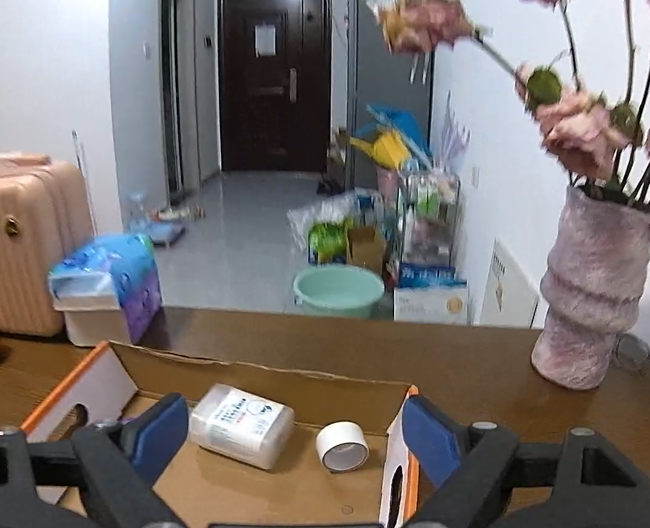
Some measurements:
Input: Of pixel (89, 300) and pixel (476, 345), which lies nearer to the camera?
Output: Pixel (89, 300)
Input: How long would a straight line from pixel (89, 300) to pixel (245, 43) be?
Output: 14.6 feet
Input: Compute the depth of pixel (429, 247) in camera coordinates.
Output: 6.7 feet
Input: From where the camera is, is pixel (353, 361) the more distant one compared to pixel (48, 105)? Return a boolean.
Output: False
